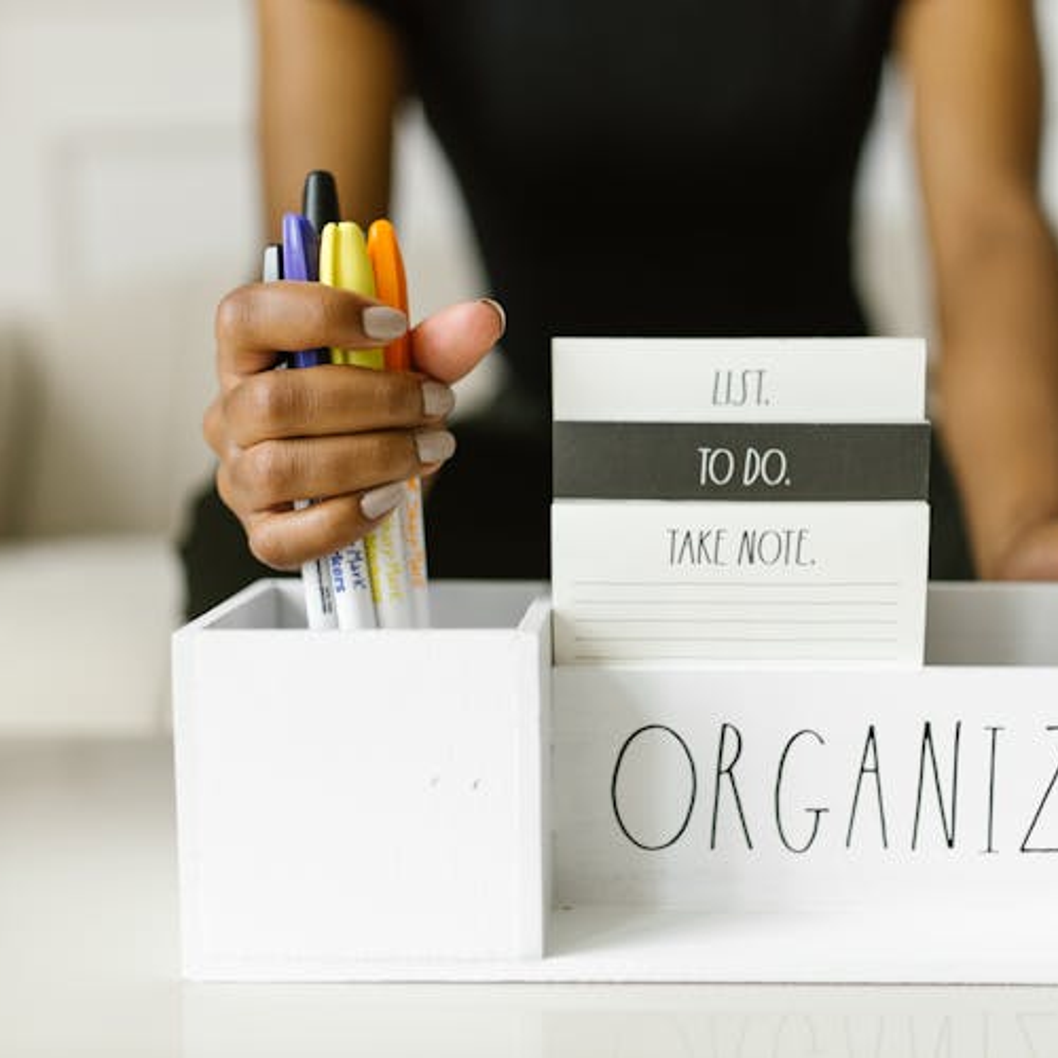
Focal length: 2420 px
(1) 0.02 m: is the marker at (305, 358) wider than that?
[A] No
[B] Yes
Solution: A
(2) Is the breadth of the lined notepad page at (739, 500) smaller than 0.043 m?
[A] No
[B] Yes
Solution: A
(3) Tell me the distance from the viewpoint to the yellow pen at (390, 530).
[A] 1.24 m
[B] 0.39 m
[C] 0.70 m
Solution: C
(4) How far is the marker at (305, 358) from where the picture was taken?
[A] 0.21 m
[B] 0.38 m
[C] 0.69 m
Solution: C
